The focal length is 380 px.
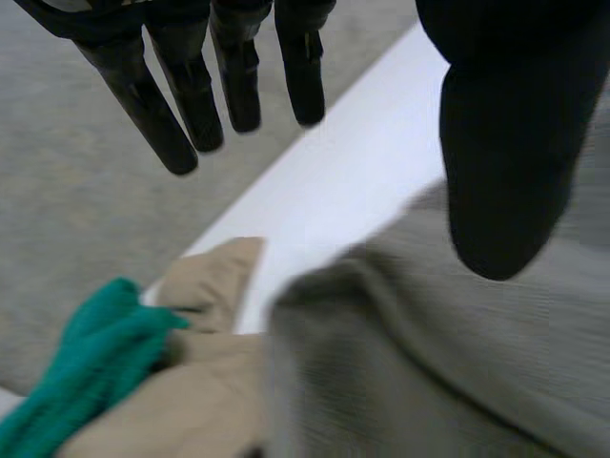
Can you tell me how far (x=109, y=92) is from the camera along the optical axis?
50.9cm

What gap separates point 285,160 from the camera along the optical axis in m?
0.608

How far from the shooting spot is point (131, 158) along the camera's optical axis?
54.3cm

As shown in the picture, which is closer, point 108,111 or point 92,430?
point 92,430

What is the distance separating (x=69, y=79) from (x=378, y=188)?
0.428m

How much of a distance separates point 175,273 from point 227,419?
26.4 cm

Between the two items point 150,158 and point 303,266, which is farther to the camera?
point 150,158

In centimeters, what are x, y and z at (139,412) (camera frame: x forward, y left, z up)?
(23.8, 10.7, -11.6)

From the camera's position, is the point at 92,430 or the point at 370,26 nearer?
the point at 92,430

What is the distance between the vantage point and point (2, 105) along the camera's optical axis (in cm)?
46.4

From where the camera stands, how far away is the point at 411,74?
0.524 meters

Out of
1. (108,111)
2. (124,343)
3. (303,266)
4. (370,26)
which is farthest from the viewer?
(370,26)

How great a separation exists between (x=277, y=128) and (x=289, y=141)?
30 millimetres

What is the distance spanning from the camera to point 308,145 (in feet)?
1.929

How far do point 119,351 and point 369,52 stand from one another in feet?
2.011

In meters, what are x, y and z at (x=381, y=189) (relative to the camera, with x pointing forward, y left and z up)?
(0.381, -0.077, 0.044)

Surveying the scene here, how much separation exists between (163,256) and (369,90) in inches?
16.59

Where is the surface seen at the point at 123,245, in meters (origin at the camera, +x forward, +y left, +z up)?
(0.569, 0.279, -0.021)

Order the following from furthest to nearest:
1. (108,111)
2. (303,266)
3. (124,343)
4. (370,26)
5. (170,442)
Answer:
(370,26) → (108,111) → (303,266) → (124,343) → (170,442)

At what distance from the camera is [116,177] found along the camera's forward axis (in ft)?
1.777

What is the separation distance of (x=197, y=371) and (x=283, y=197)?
294 mm

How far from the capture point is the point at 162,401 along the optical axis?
0.241 metres

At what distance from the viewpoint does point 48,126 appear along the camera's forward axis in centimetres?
49.0
